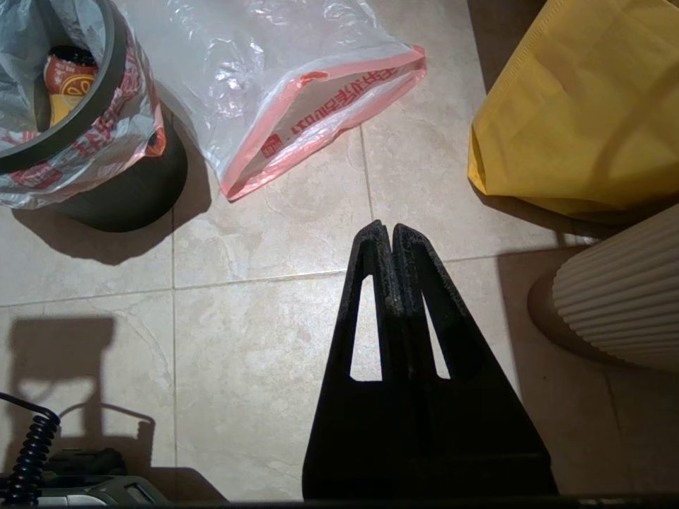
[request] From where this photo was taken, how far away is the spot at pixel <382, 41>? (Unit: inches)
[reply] 28.5
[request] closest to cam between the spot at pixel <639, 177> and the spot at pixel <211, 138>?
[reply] spot at pixel <639, 177>
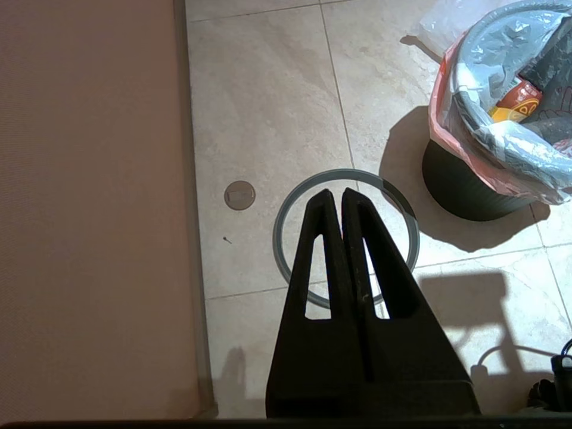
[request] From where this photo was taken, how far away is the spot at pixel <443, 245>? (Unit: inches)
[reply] 26.5
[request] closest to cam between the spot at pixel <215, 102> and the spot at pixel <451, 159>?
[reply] spot at pixel <451, 159>
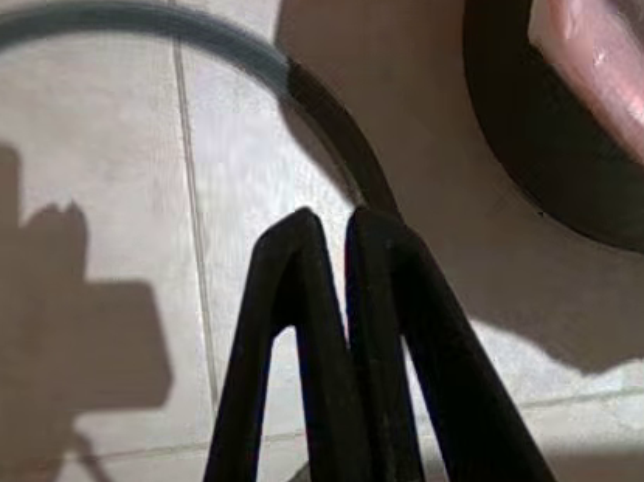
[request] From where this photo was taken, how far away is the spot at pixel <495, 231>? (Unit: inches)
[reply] 18.2
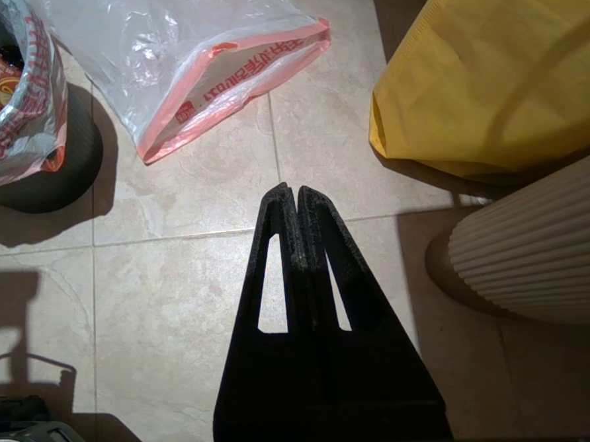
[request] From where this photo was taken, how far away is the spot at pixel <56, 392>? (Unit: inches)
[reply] 23.3
